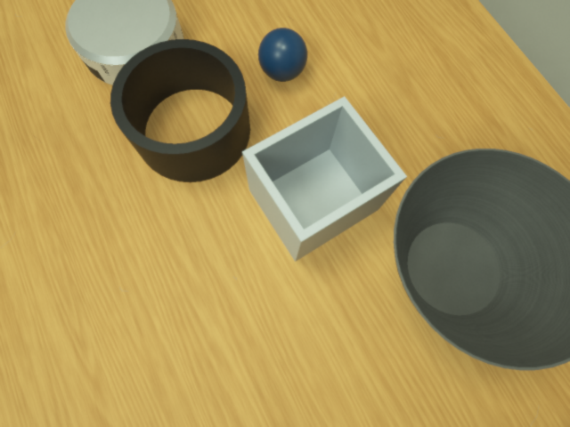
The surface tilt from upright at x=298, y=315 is 90°.
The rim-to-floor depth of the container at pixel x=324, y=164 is 5.9 centimetres.
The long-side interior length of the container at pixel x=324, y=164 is 6.5 centimetres.
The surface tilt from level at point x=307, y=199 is 0°.
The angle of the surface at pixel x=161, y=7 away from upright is 90°.
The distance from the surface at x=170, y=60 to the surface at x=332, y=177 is 14.8 centimetres.
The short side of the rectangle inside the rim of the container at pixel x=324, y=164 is 5.5 centimetres.
